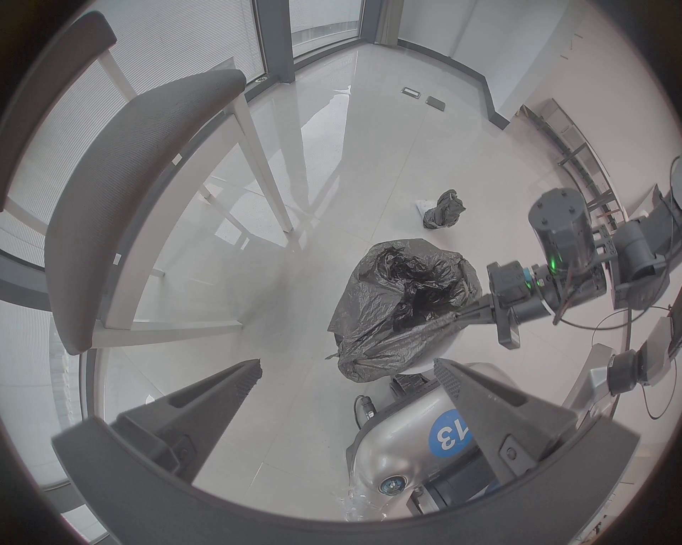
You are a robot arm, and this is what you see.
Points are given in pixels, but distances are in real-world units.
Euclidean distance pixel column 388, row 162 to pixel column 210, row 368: 37.2 inches.
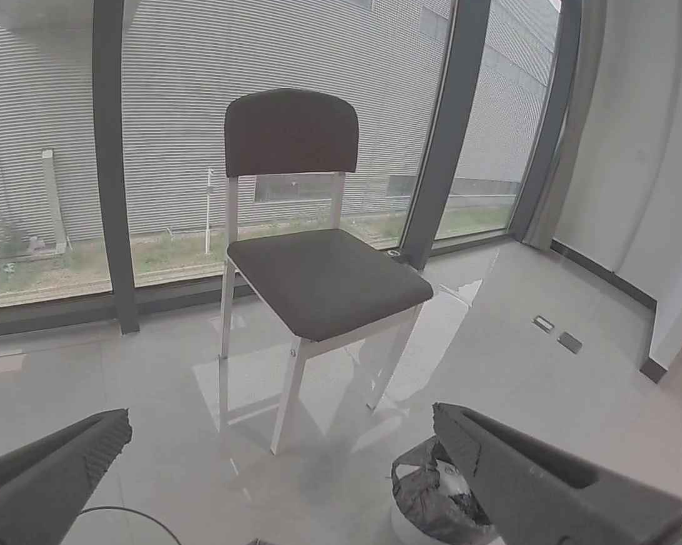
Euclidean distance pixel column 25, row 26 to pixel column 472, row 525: 58.7 inches.
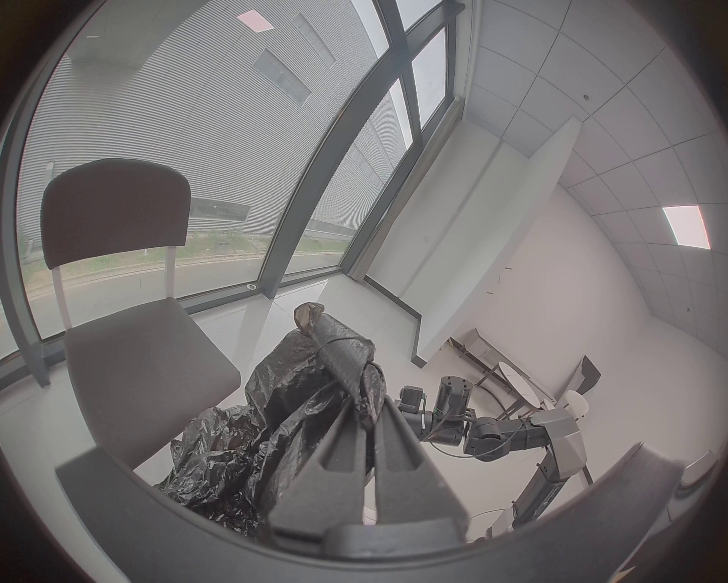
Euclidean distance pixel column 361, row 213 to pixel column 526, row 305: 102.6 inches.
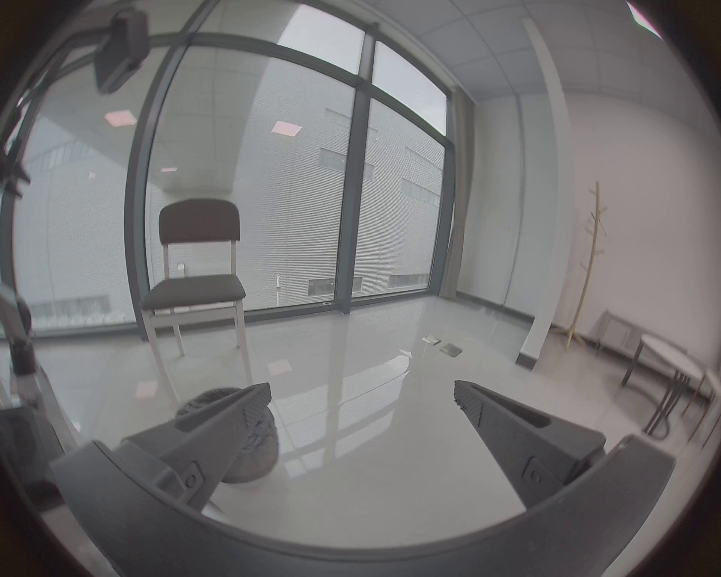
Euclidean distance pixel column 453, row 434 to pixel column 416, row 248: 77.5 inches.
